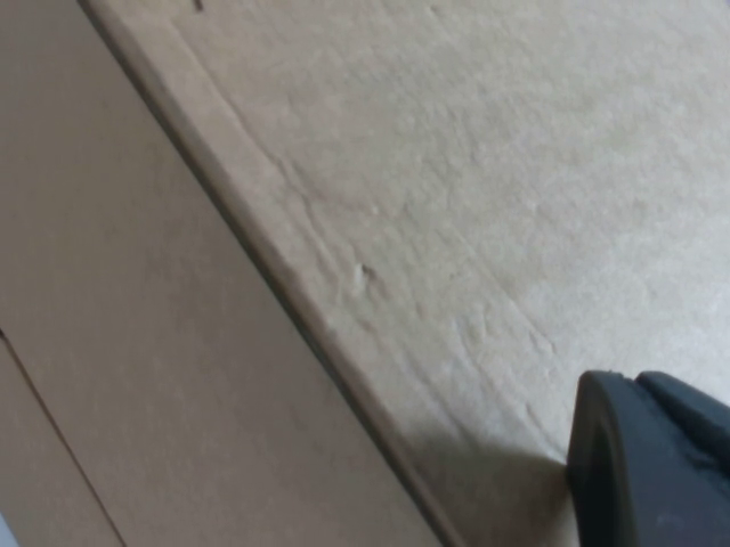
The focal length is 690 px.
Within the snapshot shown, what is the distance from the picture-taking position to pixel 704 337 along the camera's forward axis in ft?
0.614

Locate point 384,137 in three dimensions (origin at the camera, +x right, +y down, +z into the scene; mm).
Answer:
(6, -33, 159)

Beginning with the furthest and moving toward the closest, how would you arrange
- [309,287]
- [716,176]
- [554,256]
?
[716,176], [554,256], [309,287]

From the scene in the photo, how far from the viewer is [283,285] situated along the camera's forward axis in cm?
12.3

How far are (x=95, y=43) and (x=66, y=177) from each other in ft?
0.124

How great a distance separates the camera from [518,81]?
0.682ft

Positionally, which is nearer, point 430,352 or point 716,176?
point 430,352

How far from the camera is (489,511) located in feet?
0.381

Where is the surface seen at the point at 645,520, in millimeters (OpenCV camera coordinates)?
(25, 21, 62)

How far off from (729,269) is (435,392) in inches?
5.36

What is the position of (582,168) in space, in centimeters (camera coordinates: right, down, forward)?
(6.5, -3.3, 20.1)

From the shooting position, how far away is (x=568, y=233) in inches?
7.02

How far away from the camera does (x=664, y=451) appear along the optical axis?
0.274 feet

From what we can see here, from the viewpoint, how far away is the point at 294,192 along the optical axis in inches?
5.28

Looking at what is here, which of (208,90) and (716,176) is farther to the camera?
(716,176)

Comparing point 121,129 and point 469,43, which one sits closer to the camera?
point 121,129

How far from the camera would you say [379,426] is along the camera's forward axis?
116mm

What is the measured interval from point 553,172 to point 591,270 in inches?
1.27

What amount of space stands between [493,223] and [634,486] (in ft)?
0.320

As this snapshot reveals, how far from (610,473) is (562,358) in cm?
7.5

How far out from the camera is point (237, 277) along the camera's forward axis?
128mm

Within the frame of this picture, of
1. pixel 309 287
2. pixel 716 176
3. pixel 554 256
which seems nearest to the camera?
pixel 309 287

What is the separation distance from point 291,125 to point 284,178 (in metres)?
0.015
